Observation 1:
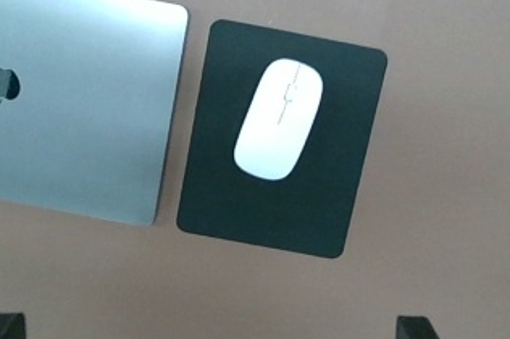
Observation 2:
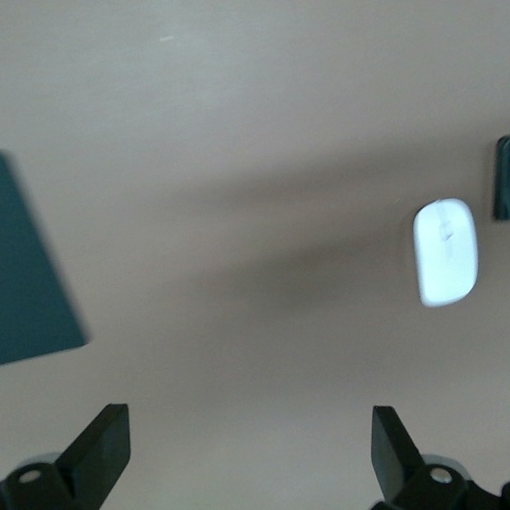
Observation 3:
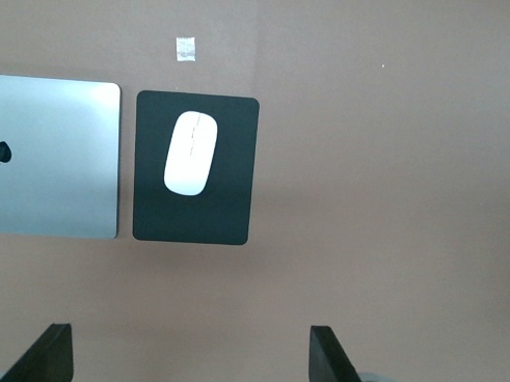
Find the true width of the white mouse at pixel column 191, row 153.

Around 5.7 cm across.

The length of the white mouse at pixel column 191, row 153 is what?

It's 11.2 cm long.

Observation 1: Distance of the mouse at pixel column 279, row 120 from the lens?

It's about 55.6 cm away.

